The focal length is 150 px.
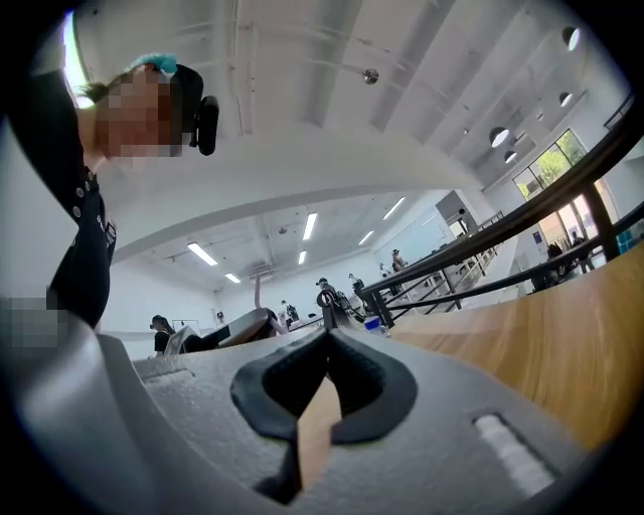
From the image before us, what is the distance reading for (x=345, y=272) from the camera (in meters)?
5.676

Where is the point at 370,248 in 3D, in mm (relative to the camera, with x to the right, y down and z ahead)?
(1966, -186, 6251)

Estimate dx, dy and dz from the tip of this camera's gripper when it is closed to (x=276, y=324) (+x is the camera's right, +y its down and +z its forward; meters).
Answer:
(-0.059, 0.045, 0.086)

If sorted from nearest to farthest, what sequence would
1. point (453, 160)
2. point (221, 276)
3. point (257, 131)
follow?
point (257, 131), point (453, 160), point (221, 276)

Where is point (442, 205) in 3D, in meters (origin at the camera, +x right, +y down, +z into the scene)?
(3.927, -1.587, 4.201)

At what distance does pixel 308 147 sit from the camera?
193.9 centimetres

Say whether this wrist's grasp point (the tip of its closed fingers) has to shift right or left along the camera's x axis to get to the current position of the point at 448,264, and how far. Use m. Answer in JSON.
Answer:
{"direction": "right", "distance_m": 0.637}

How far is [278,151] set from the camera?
1.783 metres

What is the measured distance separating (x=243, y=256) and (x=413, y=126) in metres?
6.251

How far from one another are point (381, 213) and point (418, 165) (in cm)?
271.1

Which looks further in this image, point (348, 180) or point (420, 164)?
point (420, 164)

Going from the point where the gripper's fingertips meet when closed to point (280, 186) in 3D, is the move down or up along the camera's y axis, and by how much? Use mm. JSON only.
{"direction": "up", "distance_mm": 802}

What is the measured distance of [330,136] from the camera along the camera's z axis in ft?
7.125

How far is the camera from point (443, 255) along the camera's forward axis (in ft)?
2.172

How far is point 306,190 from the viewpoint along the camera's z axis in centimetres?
164.8

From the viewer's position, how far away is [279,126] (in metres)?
1.973

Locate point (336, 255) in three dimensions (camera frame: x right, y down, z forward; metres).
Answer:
(0.484, 0.103, 5.891)

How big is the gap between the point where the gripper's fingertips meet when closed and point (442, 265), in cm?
84.9

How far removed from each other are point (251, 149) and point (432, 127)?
14.053ft

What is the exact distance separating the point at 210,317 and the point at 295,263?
378.5 cm

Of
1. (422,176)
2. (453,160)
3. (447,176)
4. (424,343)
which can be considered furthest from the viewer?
(453,160)

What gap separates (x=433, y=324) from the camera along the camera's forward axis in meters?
0.560

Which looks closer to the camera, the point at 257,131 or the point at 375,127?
the point at 257,131

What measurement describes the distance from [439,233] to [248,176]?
18.236ft

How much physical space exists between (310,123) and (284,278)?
15.338ft

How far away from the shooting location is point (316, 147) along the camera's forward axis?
1.975 metres

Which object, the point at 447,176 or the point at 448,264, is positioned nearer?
the point at 448,264
